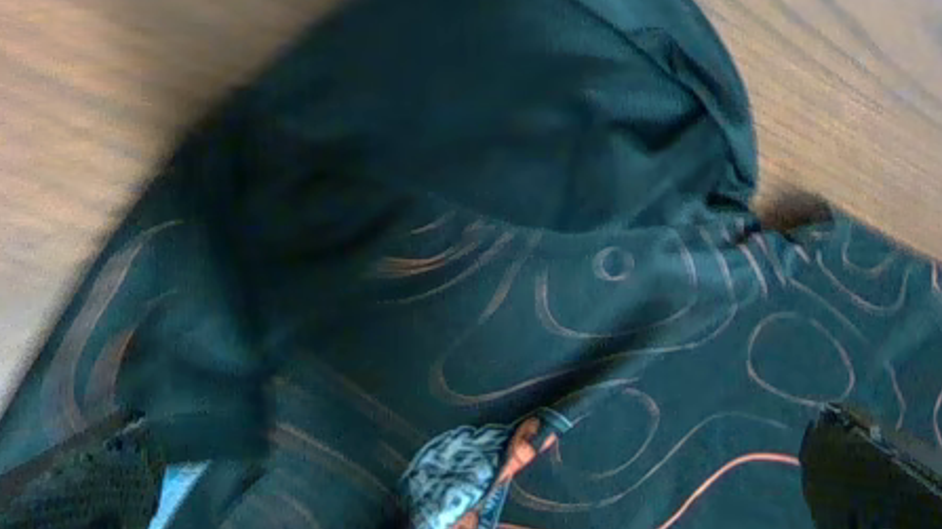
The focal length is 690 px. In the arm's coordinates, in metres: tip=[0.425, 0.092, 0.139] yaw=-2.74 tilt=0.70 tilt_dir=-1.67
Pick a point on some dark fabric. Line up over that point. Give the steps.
Dark fabric: pixel (443, 243)
Where the gripper would land: (316, 358)
Error right in the picture ≈ 0.044 m
Error up in the picture ≈ 0.040 m
Picture right, in the arm's axes = (cos(yaw), sin(yaw)) = (cos(-2.74), sin(-2.74)) = (-0.920, -0.391)
Picture up, in the arm's axes = (-sin(yaw), cos(yaw)) = (0.391, -0.920)
Move = error right × picture right + error up × picture up = 0.044 × (-0.920, -0.391) + 0.040 × (0.391, -0.920) = (-0.025, -0.054) m
New position = tip + move = (0.425, 0.092) + (-0.025, -0.054) = (0.400, 0.038) m
Length of the move = √((-0.025)² + (-0.054)²) = 0.060 m
Lined up to begin with (within 0.02 m)? 0.060 ≥ 0.02, so no
